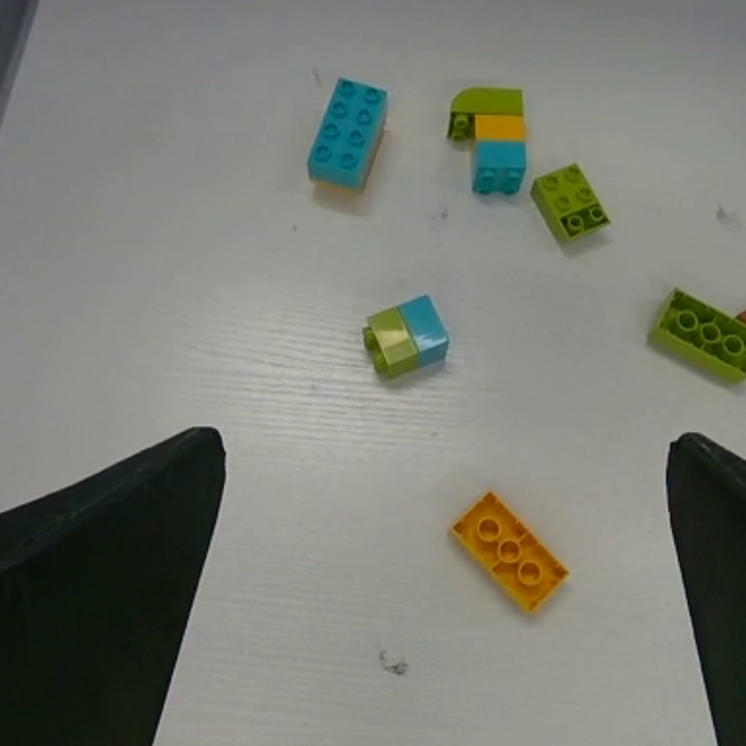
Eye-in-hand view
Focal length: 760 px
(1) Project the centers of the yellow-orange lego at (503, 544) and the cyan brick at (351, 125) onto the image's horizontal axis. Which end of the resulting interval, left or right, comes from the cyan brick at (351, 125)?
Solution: left
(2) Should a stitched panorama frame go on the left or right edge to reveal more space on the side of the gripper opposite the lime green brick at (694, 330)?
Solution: left
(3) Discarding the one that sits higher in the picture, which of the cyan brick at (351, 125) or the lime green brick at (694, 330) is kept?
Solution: the lime green brick
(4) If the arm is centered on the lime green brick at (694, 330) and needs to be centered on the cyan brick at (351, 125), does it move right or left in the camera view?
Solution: left
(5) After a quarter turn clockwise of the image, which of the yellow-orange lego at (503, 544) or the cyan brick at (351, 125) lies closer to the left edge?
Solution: the yellow-orange lego
